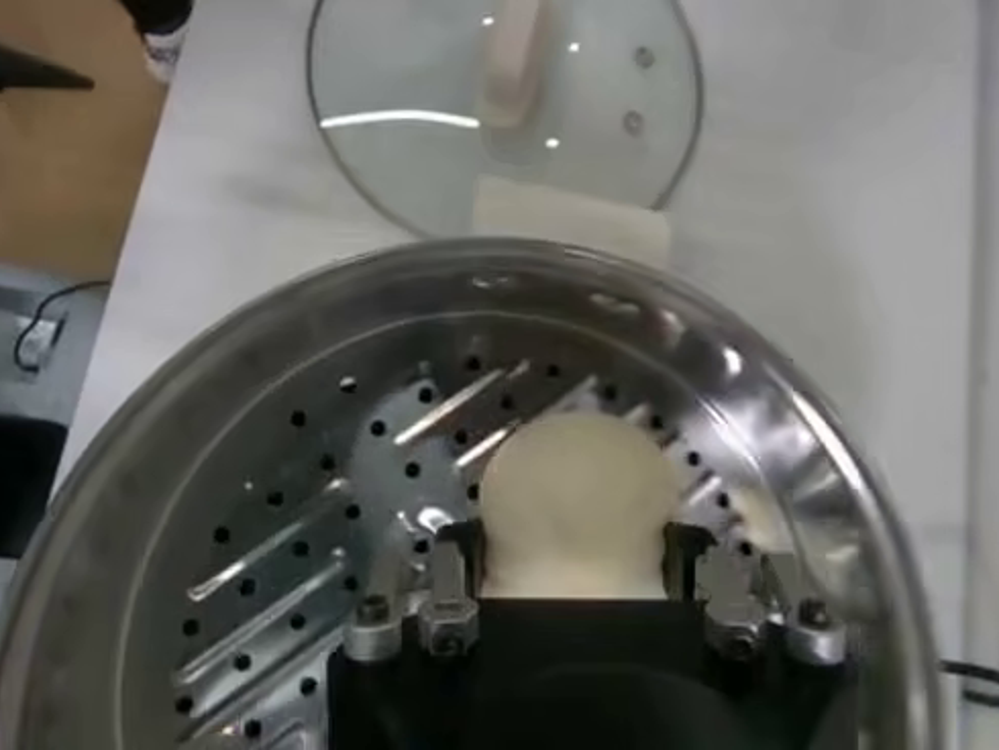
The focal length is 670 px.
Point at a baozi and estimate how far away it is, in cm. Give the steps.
Location: (573, 500)
Opposite edges: (480, 504), (677, 504)
Size in the image = 677 - 480 = 197 px
Physical size: about 6.7 cm
Distance from the camera = focal length * physical size / size in the image = 670 * 6.7 / 197 = 22.8 cm
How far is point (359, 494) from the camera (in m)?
0.281
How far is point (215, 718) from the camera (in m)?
0.258
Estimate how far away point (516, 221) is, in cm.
24.8
